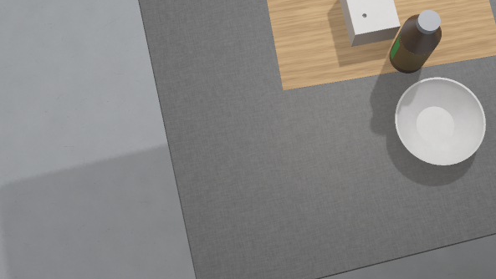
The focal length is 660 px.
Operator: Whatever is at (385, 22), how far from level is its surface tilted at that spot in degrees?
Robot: 0 deg.
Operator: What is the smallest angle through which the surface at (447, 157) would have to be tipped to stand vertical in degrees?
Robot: 45 deg.
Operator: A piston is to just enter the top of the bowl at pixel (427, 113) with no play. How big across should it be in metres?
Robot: 0.127 metres.
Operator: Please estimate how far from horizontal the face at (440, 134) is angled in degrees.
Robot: 0 deg.
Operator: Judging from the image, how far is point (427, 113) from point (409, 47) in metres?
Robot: 0.134 metres.
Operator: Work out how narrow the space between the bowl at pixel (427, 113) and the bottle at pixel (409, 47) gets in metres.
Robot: 0.022 metres.
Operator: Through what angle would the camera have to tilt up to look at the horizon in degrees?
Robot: 79 deg.
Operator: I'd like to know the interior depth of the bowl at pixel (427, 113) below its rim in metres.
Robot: 0.031 metres.
